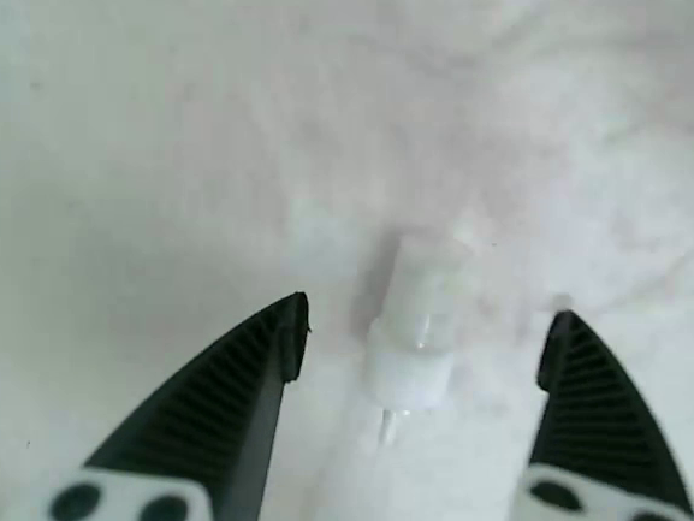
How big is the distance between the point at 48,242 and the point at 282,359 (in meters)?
0.070

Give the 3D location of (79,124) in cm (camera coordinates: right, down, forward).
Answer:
(-6.2, -3.2, 12.7)

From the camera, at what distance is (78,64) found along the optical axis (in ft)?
0.400

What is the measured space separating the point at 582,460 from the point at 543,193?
67 mm

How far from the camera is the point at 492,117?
0.124 m

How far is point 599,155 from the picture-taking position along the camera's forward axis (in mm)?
127

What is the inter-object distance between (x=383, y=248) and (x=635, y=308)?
0.068 m

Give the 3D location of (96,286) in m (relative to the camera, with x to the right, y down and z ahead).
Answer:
(-0.065, 0.007, 0.142)

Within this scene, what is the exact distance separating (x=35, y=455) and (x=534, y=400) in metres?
0.148

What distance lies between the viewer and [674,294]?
0.140 metres

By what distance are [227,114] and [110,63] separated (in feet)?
0.091

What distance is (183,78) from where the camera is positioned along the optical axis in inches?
4.82

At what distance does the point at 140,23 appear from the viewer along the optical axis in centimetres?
11.9

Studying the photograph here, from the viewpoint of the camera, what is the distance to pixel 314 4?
4.58 inches

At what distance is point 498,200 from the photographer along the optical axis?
0.431 feet

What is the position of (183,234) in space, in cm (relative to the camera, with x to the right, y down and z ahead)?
(-4.1, -0.7, 13.6)

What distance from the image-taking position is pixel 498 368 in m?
0.149

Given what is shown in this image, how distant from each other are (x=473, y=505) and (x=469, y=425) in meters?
0.029
